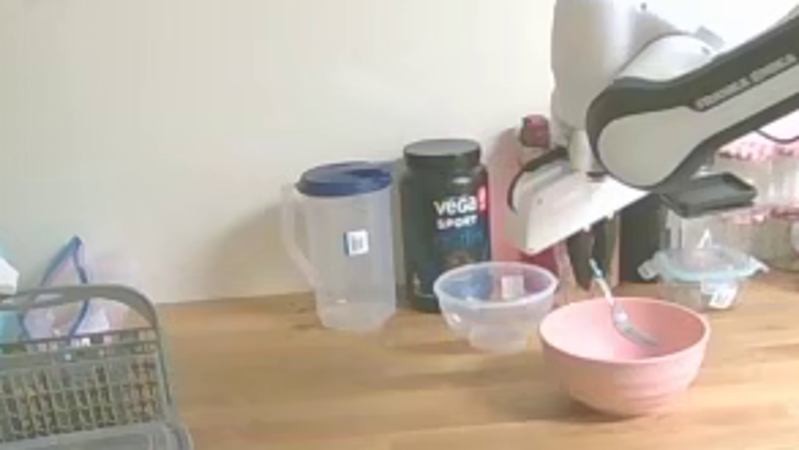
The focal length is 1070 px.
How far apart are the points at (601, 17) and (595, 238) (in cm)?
26.2
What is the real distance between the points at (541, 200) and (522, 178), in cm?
2.7
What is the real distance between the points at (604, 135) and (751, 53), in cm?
13.3
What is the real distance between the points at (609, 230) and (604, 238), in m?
0.010
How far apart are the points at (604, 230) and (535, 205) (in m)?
0.125
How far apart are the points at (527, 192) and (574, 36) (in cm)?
15.1
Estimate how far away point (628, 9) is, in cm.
89.2
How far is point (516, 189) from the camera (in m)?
0.994
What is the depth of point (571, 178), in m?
1.009
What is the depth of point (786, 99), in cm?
78.0
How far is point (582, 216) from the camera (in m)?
1.051
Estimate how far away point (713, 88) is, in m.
0.798
